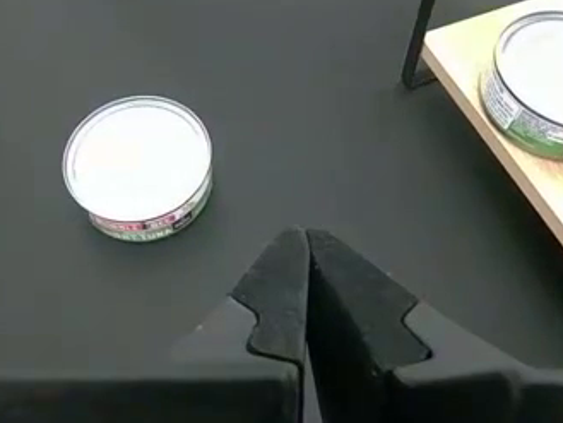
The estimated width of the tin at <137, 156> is 85 millimetres.
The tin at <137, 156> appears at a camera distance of 327 millimetres.
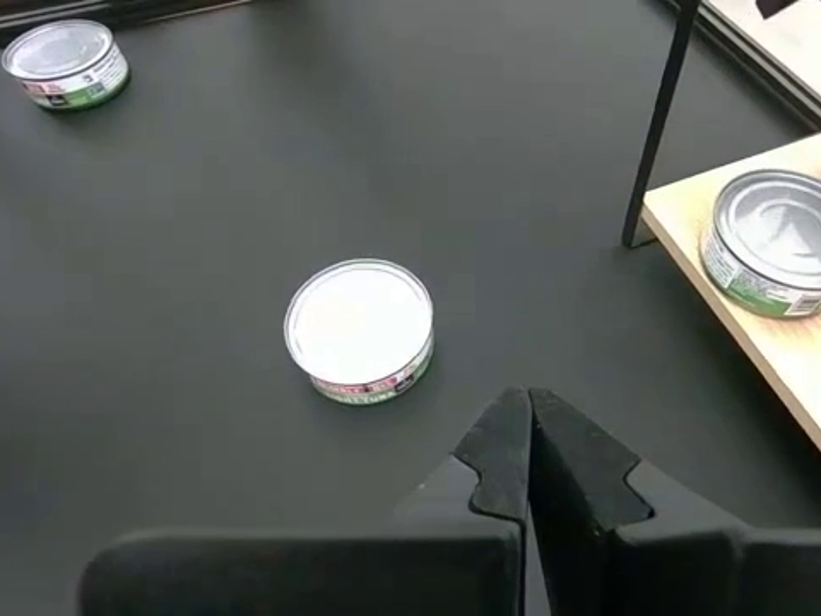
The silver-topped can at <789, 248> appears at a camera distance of 297 millimetres.
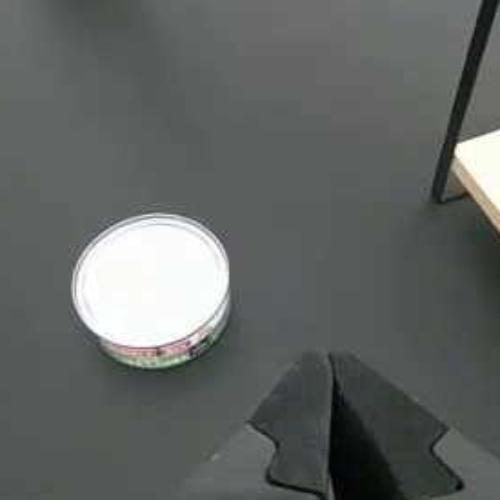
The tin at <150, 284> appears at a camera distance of 325 millimetres.
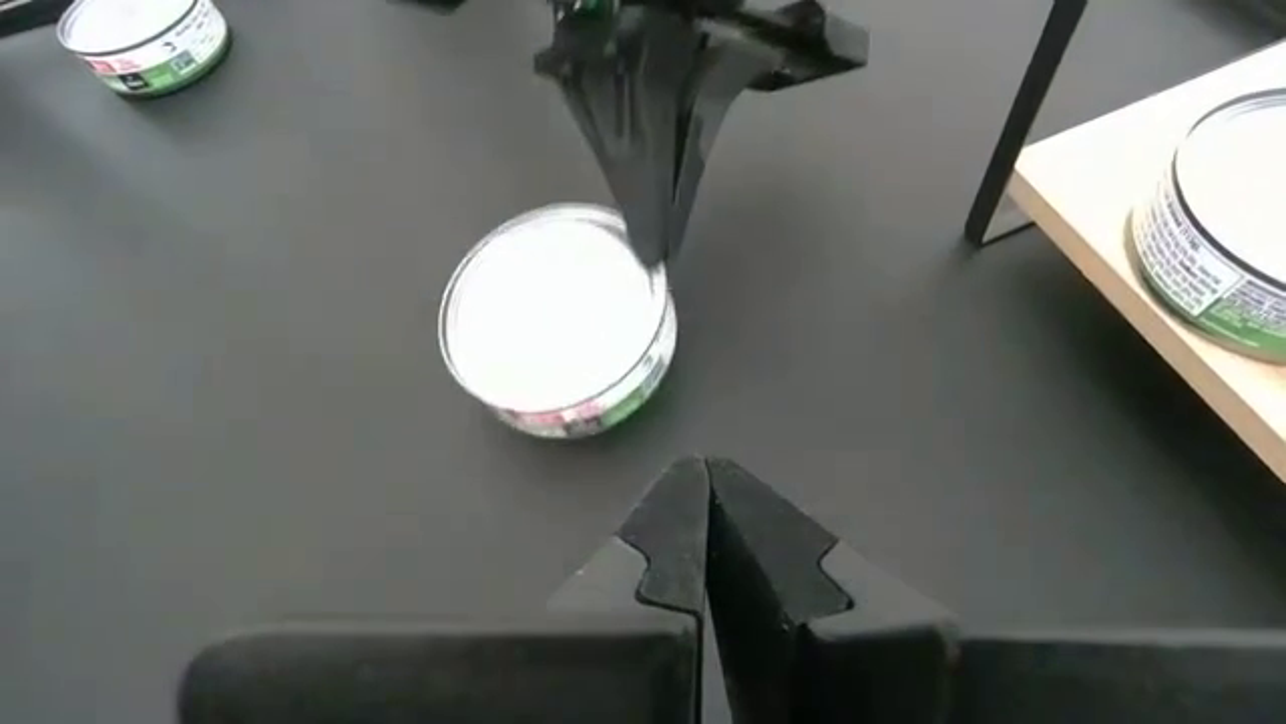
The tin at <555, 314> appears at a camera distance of 245 millimetres.
